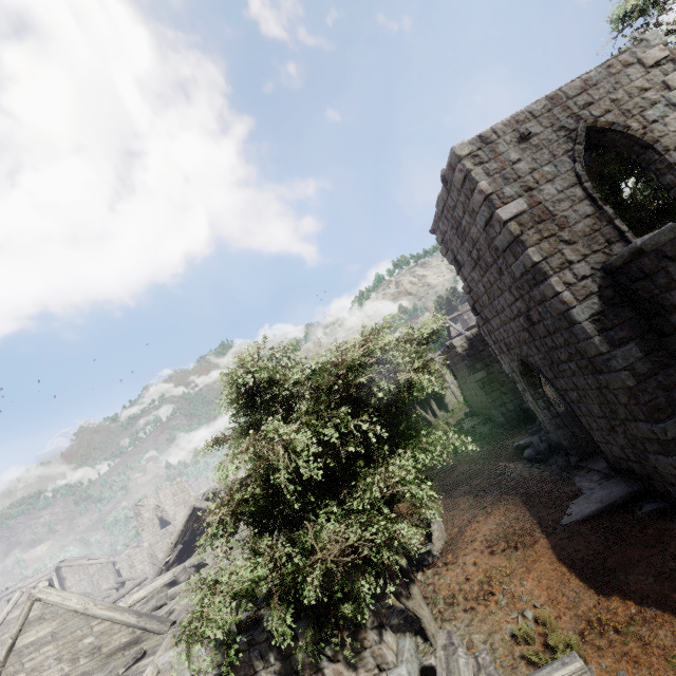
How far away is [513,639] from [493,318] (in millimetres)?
8661

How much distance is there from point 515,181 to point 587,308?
11.7 feet

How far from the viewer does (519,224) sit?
8.25 meters

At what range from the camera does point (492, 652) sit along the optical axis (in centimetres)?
673

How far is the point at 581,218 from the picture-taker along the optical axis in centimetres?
808

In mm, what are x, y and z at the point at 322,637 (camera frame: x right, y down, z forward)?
(-285, 5579, 6297)

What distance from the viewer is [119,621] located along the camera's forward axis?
1112cm

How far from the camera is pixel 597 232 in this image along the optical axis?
797 centimetres

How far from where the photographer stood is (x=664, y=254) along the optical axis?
6.29 meters

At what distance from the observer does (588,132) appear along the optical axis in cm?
853

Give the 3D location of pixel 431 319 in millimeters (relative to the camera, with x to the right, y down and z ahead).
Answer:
(2599, -514, 9398)

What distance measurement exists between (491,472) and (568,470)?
2.66 m

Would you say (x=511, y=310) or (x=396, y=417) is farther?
(x=511, y=310)

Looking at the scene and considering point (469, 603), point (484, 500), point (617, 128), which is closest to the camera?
point (469, 603)

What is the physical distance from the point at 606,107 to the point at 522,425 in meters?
13.4

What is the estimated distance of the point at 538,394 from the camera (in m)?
12.0

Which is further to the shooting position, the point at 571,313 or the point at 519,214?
the point at 519,214

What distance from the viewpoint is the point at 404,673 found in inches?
235

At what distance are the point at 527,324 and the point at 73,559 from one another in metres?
64.2

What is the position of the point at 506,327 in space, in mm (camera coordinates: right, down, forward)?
(5650, -337, 11336)

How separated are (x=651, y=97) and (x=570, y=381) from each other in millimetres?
7361

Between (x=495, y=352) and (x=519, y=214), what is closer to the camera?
(x=519, y=214)

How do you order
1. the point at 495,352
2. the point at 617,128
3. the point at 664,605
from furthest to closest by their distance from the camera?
the point at 495,352 → the point at 617,128 → the point at 664,605
